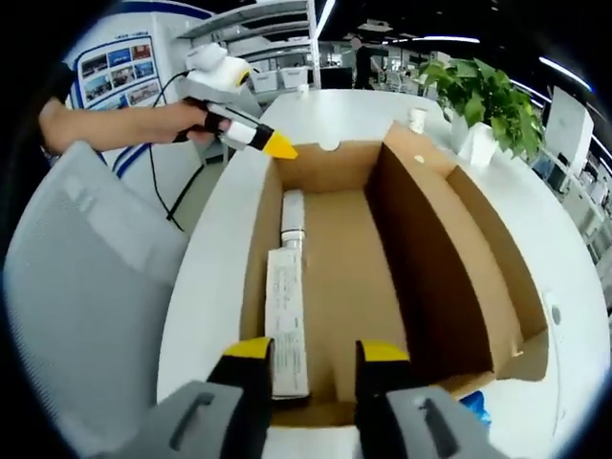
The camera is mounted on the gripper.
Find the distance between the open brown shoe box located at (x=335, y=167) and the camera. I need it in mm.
~272 mm
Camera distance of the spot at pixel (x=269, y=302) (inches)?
~5.5 in
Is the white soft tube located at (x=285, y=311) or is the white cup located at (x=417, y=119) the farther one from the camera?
the white cup
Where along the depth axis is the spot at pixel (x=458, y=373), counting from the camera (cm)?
~10.0 cm
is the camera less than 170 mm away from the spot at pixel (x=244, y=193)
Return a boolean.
false
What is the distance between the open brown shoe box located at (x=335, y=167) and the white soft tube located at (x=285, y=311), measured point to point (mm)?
~215 mm
